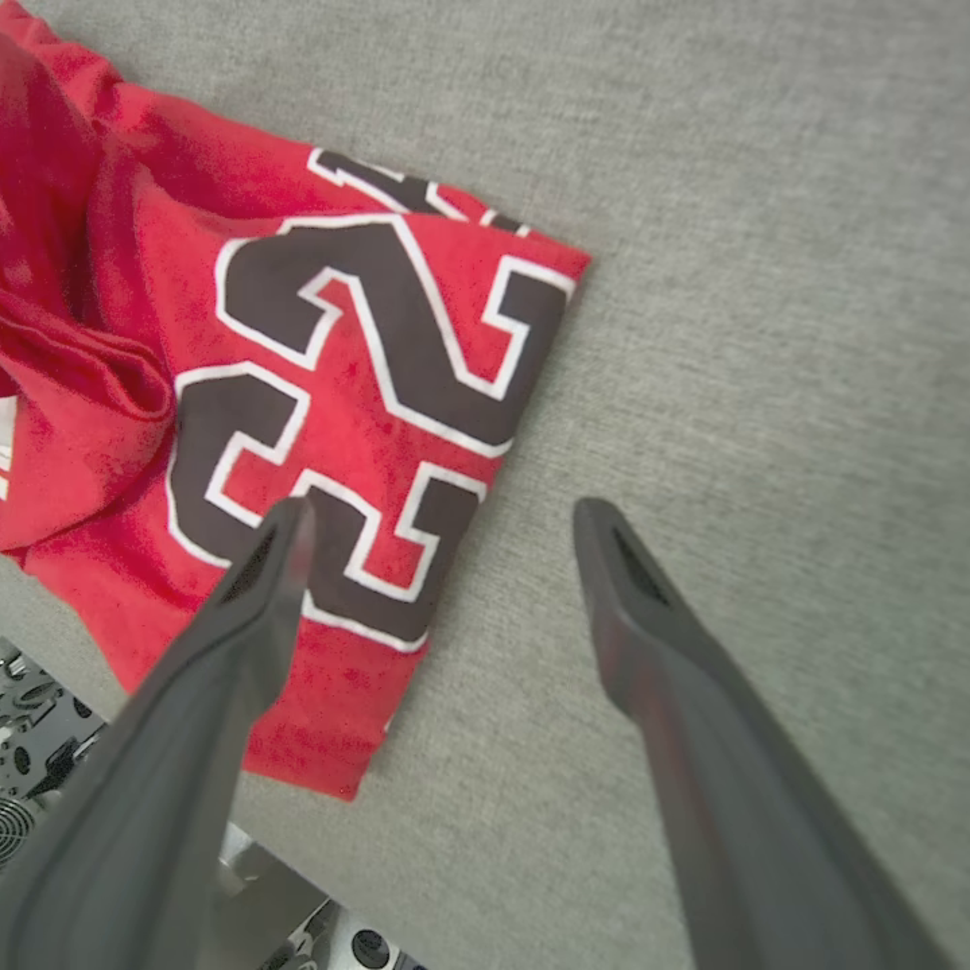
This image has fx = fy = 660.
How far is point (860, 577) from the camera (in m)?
0.123
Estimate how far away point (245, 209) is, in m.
0.166
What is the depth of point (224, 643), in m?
0.076
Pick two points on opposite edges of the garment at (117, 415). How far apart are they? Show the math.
Actual span ≈ 13.2 cm
Opposite edges: (46, 585), (240, 124)
Apparent span = sqrt((240 - 46)^2 + (585 - 124)^2) = 500 px
